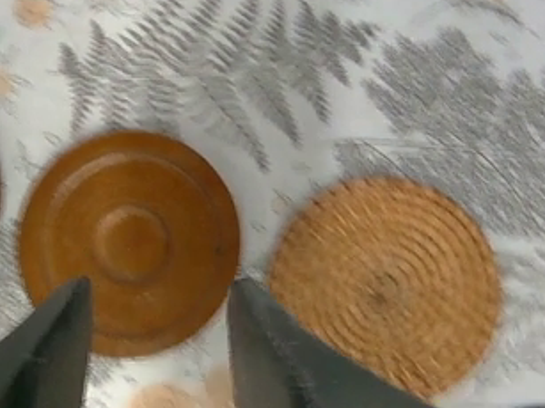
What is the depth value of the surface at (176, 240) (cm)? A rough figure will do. Depth: 33 cm.
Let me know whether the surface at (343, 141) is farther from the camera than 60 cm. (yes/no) no
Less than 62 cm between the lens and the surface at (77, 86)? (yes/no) yes
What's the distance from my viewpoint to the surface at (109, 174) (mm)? Its depth is about 328 mm.
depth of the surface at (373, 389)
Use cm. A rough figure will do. 9 cm or so.
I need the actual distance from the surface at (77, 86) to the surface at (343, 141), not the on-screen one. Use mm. It's about 134 mm.
